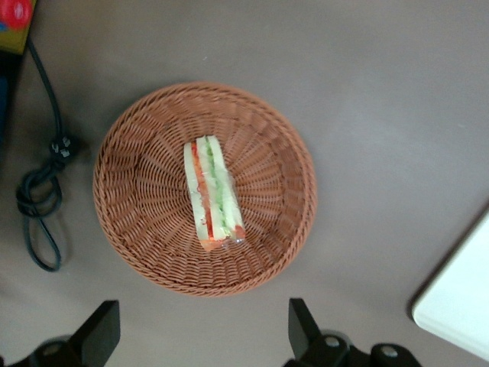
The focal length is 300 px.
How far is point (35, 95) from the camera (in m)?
0.41
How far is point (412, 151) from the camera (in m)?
0.43
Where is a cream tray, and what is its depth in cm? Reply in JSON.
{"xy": [458, 306], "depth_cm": 49.0}
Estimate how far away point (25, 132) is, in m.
0.42
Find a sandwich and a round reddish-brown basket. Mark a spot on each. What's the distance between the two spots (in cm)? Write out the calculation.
Sandwich: at (212, 195), depth ≈ 37.7 cm
Round reddish-brown basket: at (138, 230), depth ≈ 42.3 cm
Gap in the image plane ≈ 12.3 cm
Depth gap = 42.3 - 37.7 = 4.6 cm
Total distance = √(gap in the image plane² + depth gap²) = √(12.3² + 4.6²) = 13.1 cm
